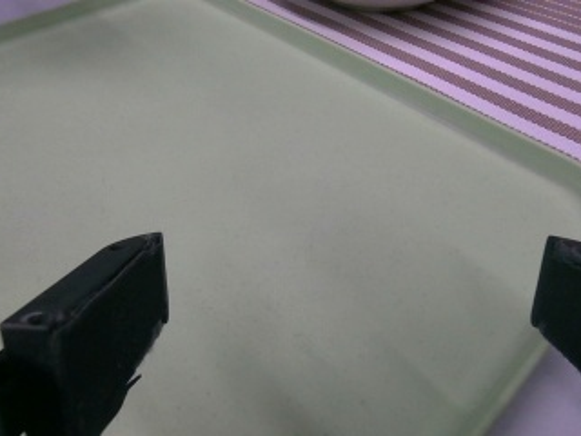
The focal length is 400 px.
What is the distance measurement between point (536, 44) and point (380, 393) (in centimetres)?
25.9

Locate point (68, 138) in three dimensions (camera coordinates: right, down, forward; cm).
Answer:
(-12.1, -4.3, 22.0)

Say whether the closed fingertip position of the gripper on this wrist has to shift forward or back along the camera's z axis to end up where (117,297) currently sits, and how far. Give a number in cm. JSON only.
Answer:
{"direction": "back", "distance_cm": 4.4}

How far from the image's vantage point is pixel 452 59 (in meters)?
0.250

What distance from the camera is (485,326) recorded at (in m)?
0.133

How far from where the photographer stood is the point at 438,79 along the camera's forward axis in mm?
236

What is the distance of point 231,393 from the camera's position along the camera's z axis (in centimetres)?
12.6

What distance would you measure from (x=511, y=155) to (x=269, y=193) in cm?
11.6

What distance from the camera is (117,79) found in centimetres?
25.6

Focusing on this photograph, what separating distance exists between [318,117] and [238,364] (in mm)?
136

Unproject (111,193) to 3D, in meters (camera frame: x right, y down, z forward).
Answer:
(-0.084, -0.012, 0.190)

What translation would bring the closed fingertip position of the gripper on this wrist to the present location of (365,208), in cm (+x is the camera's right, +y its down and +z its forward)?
(1.9, -1.1, 5.9)

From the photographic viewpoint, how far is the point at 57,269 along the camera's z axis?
0.163 metres

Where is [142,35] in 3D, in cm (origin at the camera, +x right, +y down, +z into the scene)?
(-10.8, -13.4, 29.3)

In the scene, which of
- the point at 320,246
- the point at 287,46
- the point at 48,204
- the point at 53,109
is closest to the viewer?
the point at 320,246

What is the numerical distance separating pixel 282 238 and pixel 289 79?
4.77 inches

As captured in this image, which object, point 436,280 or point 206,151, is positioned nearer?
point 436,280

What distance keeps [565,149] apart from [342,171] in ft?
0.375

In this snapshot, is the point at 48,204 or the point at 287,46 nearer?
the point at 48,204

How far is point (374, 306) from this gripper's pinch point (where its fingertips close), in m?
0.042

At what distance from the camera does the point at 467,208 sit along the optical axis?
0.166 m

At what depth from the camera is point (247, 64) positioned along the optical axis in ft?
0.840

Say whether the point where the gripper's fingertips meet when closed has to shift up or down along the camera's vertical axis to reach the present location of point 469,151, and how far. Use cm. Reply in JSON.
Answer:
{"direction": "up", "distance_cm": 3.9}

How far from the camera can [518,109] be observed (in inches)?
8.38

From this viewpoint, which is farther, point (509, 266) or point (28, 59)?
point (28, 59)

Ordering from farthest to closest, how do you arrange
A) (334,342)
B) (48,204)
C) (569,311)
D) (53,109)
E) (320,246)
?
(53,109) > (48,204) > (320,246) > (334,342) > (569,311)
